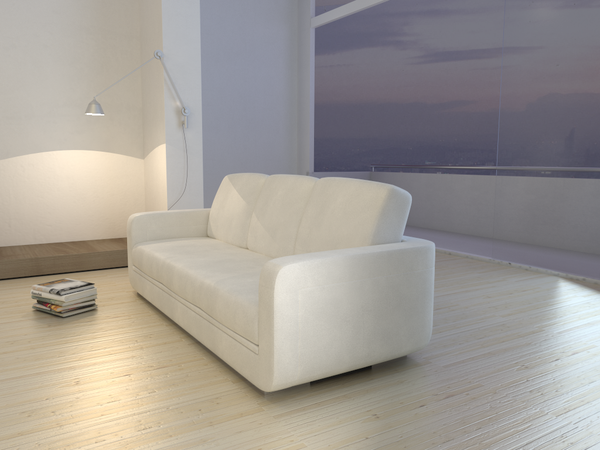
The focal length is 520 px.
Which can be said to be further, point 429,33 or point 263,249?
point 429,33

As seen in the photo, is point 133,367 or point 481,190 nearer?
point 133,367

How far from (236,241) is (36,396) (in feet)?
5.31

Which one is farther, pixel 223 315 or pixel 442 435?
pixel 223 315

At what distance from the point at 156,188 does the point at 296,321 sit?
3.35 m

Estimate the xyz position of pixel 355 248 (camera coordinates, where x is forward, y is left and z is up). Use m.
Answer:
(2.24, -0.24, -0.10)

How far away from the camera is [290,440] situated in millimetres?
1772

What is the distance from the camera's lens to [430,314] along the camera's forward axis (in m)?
2.42

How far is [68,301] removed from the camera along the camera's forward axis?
313 centimetres

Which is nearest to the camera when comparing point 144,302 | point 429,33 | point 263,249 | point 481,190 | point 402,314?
point 402,314

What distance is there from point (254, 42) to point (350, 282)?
5690mm

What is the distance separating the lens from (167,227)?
12.4ft

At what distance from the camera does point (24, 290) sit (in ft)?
12.3

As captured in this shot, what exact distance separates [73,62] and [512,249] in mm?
4377

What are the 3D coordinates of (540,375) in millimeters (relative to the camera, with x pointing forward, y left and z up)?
(2312, -1070, -671)

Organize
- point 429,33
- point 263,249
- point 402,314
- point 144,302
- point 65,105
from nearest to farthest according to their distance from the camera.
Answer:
1. point 402,314
2. point 263,249
3. point 144,302
4. point 65,105
5. point 429,33

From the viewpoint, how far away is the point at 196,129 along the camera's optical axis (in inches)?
188

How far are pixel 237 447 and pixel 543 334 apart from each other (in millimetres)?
1931

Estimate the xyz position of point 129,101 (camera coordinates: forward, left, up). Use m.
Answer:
(5.13, 1.68, 1.22)

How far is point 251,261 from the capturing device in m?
2.91

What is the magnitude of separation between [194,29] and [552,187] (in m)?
3.40

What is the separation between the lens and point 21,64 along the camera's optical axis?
181 inches

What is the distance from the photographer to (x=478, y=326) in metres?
2.99
